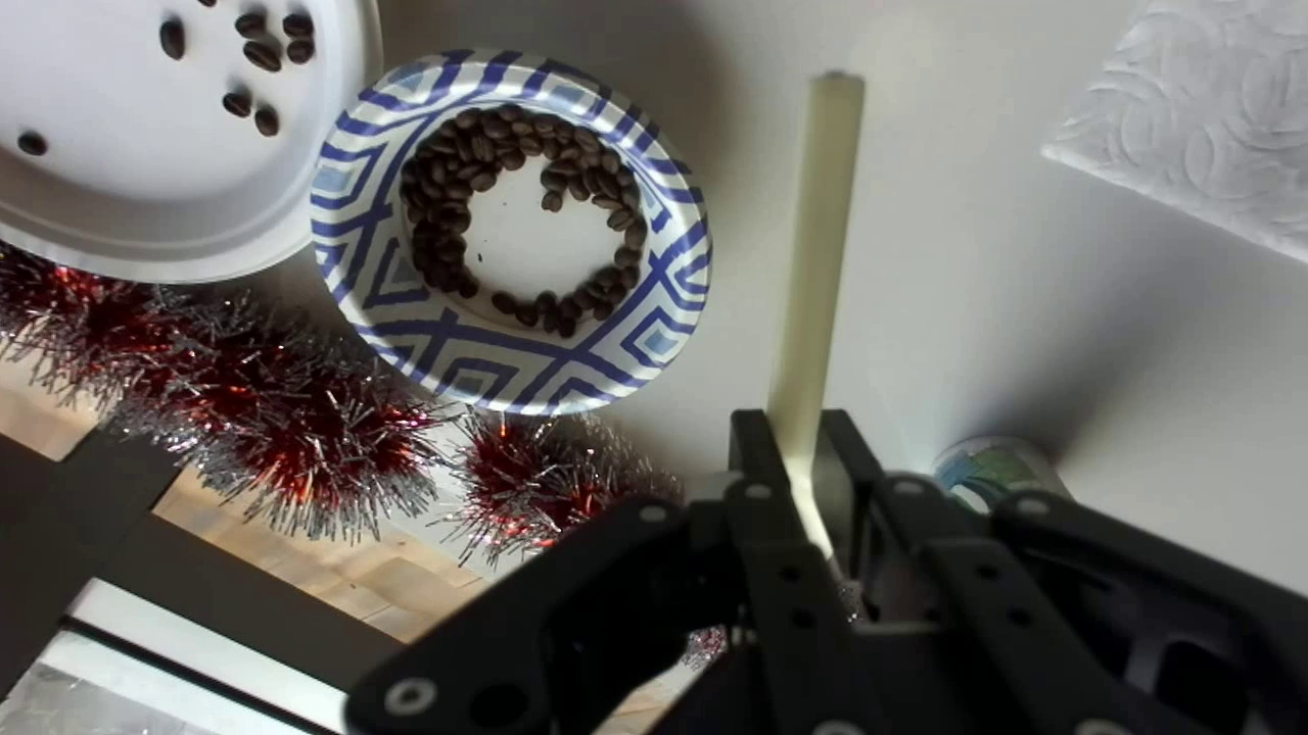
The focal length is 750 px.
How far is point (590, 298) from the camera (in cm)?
32.5
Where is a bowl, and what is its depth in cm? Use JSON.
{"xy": [502, 365], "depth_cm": 32.8}
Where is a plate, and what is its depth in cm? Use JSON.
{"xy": [160, 197], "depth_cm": 30.5}
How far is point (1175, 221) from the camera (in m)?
0.297
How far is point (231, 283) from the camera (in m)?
0.328
